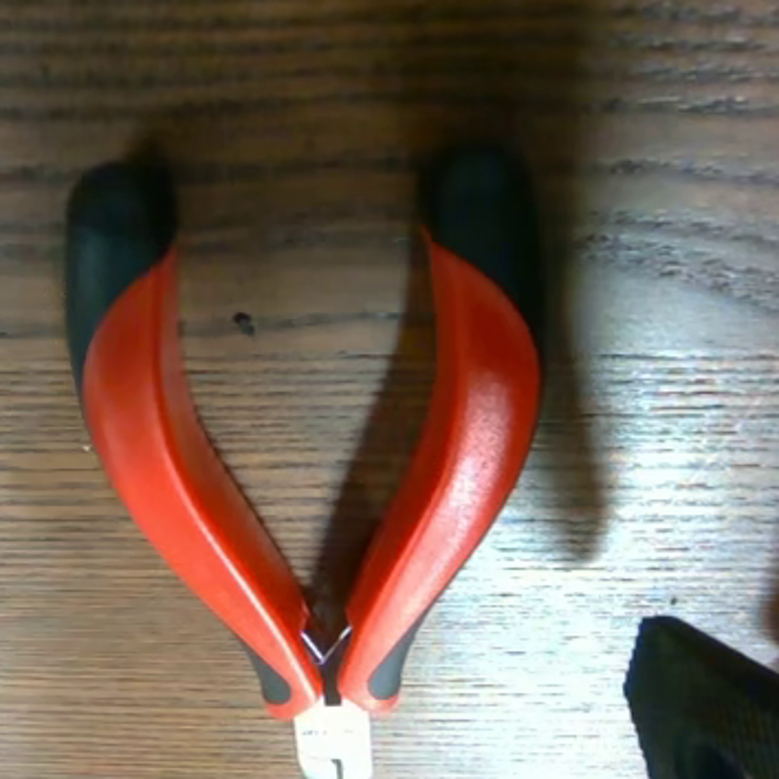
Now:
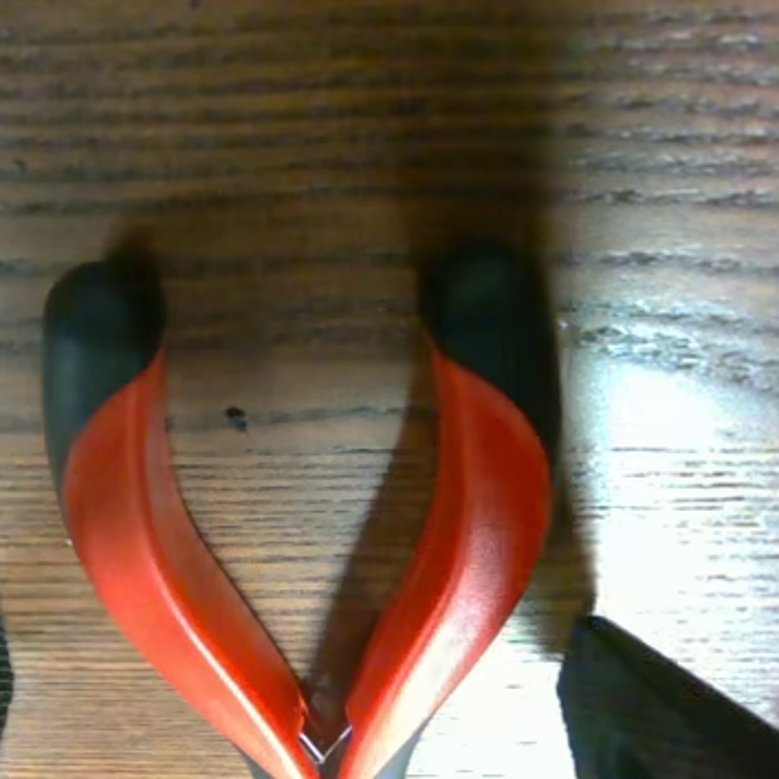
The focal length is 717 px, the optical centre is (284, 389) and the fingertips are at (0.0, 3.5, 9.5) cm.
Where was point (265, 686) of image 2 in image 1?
[272, 588]
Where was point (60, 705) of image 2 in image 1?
[74, 612]
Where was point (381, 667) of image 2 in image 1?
[380, 565]
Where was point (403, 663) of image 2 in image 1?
[402, 557]
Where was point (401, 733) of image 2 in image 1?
[398, 628]
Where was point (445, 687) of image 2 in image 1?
[442, 578]
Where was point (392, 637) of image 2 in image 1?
[391, 535]
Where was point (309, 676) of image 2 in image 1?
[311, 584]
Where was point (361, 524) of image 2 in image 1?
[362, 430]
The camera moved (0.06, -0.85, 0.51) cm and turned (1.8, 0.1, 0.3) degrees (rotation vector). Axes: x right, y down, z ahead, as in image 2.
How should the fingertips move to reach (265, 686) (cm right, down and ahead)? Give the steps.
Same point in image 1: (272, 588)
Lens distortion: small
Without the rotation = (272, 588) rotated by (-1.8, -0.1, -0.3) degrees = (272, 613)
Disparity in y = 613 − 686 = -73 px
Pixels from centre = 613 − 389 = 224 px
Depth = (focal length × move down − pixels from centre × move ahead) / disparity = (717 × (-0.85) − 224 × 0.51) / (-73) = (-609.45 − 114.24) / (-73) = -723.69 / (-73) = 9.9 cm
Right of the camera = (x − centre x) × depth / focal length = (265 − 284) × 9.9 / 717 = -0.3 cm
Down from the camera = (y − centre y) × depth / focal length = (686 − 389) × 9.9 / 717 = 4.1 cm
Offset = (right, down, depth) − fingertips = (-0.3, 4.1, 9.9) − (0.0, 3.5, 9.5) = (-0.3, 0.6, 0.4) cm
Is that point where the fingertips would close? yes
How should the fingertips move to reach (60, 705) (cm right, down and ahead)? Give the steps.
Same point in image 1: (74, 612)
Lens distortion: small
Without the rotation = (74, 612) rotated by (-1.8, -0.1, -0.3) degrees = (72, 638)
Disparity in y = 638 − 705 = -67 px
Pixels from centre = 638 − 389 = 249 px
Depth = (focal length × move down − pixels from centre × move ahead) / disparity = (717 × (-0.85) − 249 × 0.51) / (-67) = (-609.45 − 126.99) / (-67) = -736.44 / (-67) = 11.0 cm
Right of the camera = (x − centre x) × depth / focal length = (60 − 284) × 11.0 / 717 = -3.4 cm
Down from the camera = (y − centre y) × depth / focal length = (705 − 389) × 11.0 / 717 = 4.8 cm
Offset = (right, down, depth) − fingertips = (-3.4, 4.8, 11.0) − (0.0, 3.5, 9.5) = (-3.4, 1.3, 1.5) cm
Is that point where the fingertips would close? no
